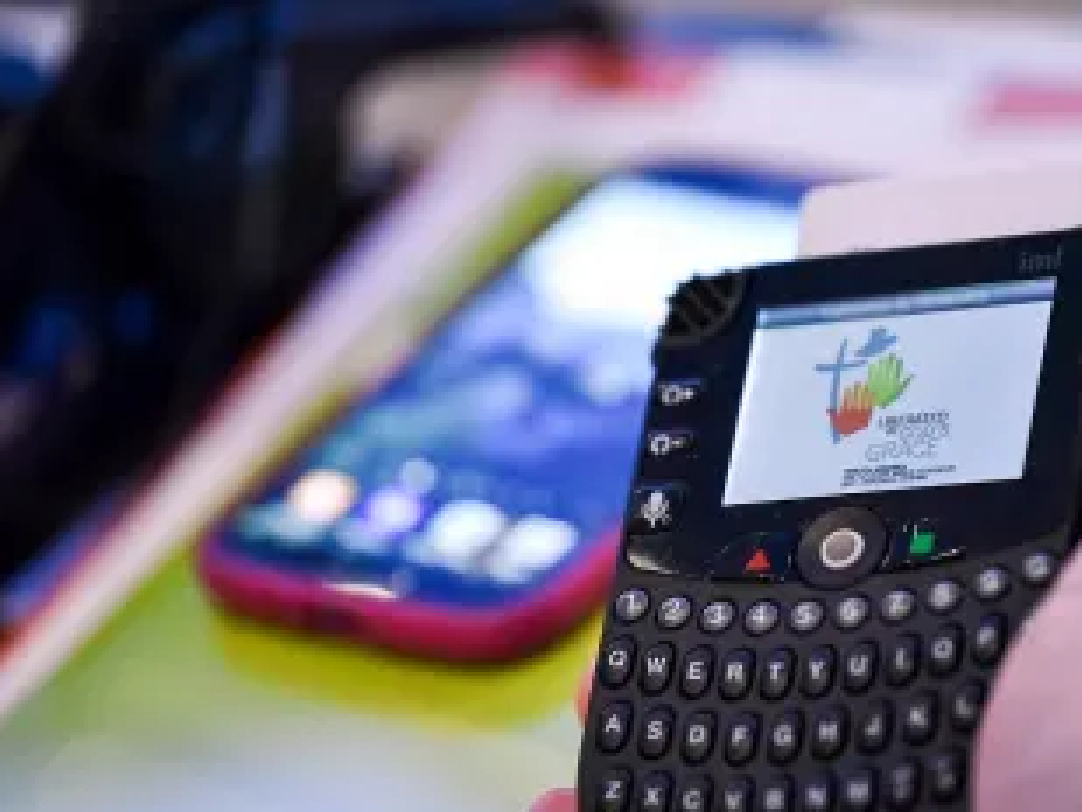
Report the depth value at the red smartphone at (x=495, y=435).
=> About 642 millimeters.
